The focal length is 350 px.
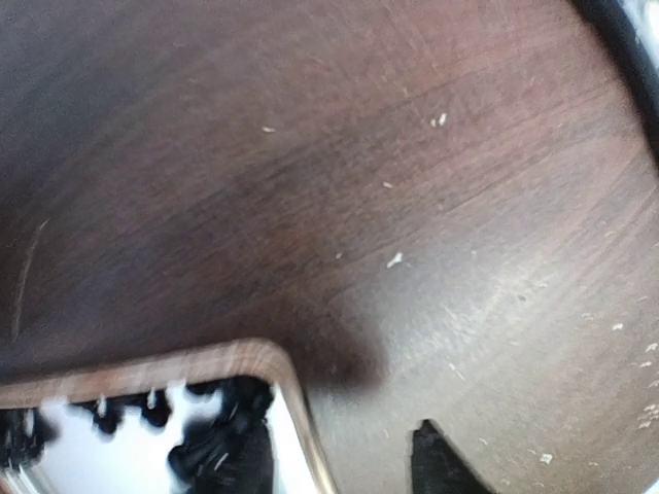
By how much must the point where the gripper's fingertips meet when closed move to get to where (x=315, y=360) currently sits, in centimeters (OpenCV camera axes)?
(-0.9, -1.9, 1.8)

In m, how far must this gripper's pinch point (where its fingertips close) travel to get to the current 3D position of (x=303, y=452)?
0.030

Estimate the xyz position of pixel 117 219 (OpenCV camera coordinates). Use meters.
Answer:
(-0.072, -0.012, 0.097)

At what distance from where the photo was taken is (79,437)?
10.6 centimetres

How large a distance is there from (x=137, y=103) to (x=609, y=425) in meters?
0.261

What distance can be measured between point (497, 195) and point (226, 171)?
8.9 centimetres

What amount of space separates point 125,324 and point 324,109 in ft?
0.319

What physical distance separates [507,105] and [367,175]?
58 mm

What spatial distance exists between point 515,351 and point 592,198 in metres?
0.069

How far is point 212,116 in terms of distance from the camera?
9.6 centimetres

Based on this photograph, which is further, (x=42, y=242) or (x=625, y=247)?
(x=625, y=247)

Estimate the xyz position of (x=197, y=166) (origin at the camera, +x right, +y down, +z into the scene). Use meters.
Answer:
(-0.043, -0.028, 0.098)

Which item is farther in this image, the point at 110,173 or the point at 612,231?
the point at 612,231

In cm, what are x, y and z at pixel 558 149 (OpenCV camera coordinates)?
(8.3, -4.0, 10.8)

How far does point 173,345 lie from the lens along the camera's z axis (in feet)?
0.346

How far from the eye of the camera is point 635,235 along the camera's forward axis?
4.64 inches

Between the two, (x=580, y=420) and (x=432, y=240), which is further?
(x=580, y=420)

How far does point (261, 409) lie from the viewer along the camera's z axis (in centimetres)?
9.9

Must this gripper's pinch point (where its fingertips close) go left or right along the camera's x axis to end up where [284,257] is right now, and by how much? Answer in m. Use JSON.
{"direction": "left", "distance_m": 0.017}

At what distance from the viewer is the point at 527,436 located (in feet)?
0.417

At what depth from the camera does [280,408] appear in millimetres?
104

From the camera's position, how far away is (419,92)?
10.1 centimetres

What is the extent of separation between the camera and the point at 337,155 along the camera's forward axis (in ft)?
0.333

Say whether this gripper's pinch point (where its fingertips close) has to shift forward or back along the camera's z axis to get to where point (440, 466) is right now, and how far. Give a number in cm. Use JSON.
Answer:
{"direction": "back", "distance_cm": 2.7}
